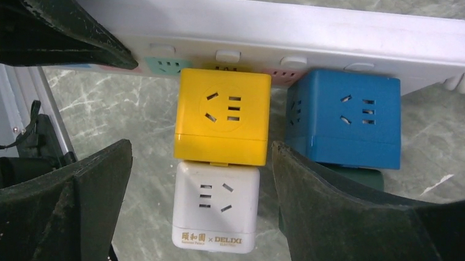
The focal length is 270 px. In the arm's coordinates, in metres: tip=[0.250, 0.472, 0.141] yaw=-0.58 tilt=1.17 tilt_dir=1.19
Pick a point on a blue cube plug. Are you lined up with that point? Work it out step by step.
Blue cube plug: pixel (344, 104)
Spot straight below the gripper: (214, 149)
Gap right in the picture ≈ 0.076 m
Gap up in the picture ≈ 0.027 m
Picture right, in the arm's axes = (cos(yaw), sin(yaw)) = (cos(-0.58), sin(-0.58)) = (0.836, -0.548)
Picture up, in the arm's axes = (-sin(yaw), cos(yaw)) = (0.548, 0.836)
Move = gap right × picture right + gap up × picture up = 0.076 × (0.836, -0.548) + 0.027 × (0.548, 0.836) = (0.078, -0.019) m
Target = tip + move = (0.250, 0.472) + (0.078, -0.019) = (0.328, 0.453) m
Length of the move = √(0.078² + (-0.019)²) = 0.080 m
Lined up (within 0.02 m)? 0.080 ≥ 0.02, so no
